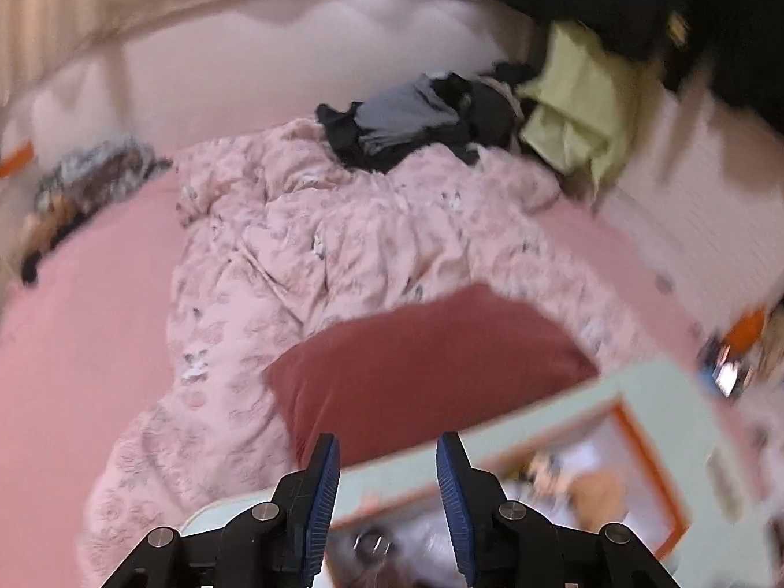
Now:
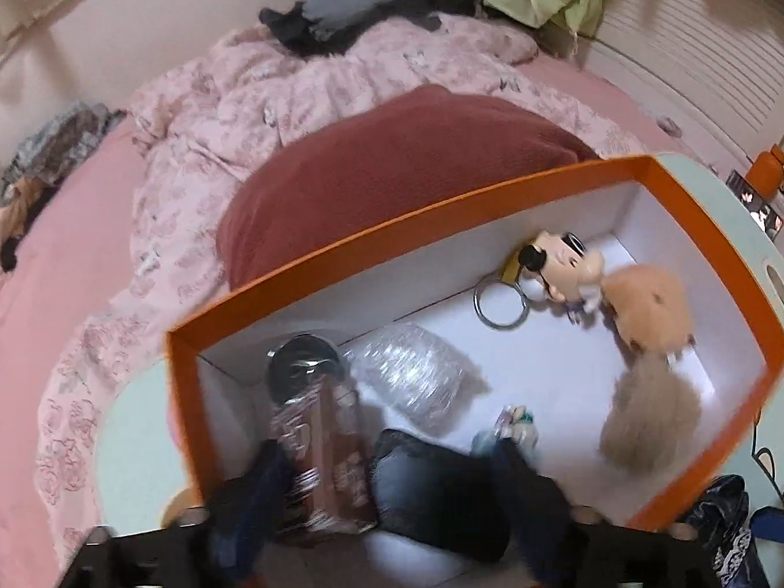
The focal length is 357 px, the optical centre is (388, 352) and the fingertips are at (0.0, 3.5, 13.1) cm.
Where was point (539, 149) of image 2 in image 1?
[549, 370]
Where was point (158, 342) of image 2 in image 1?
[216, 464]
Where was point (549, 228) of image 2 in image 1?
[542, 448]
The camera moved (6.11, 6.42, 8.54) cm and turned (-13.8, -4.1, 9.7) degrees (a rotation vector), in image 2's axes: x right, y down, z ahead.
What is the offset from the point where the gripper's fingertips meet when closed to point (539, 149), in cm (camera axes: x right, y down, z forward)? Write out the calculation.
In image 1: (549, 370)
Lens distortion: too large to triangulate
Estimated depth ~ 21.5 cm
Right of the camera ~ 11.2 cm
Down from the camera ~ -15.0 cm
Offset = (right, down, depth) - fingertips = (11.2, -15.0, 21.5) - (0.0, 3.5, 13.1) = (11.2, -18.5, 8.4) cm
Would the fingertips close on that exact spot? no
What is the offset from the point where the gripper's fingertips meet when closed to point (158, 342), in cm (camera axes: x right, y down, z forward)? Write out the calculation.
In image 1: (216, 464)
Lens distortion: too large to triangulate
Estimated depth ~ 25.5 cm
Right of the camera ~ -19.3 cm
Down from the camera ~ -0.9 cm
Offset = (right, down, depth) - fingertips = (-19.3, -0.9, 25.5) - (0.0, 3.5, 13.1) = (-19.3, -4.4, 12.4) cm
Would the fingertips close on that exact spot? no
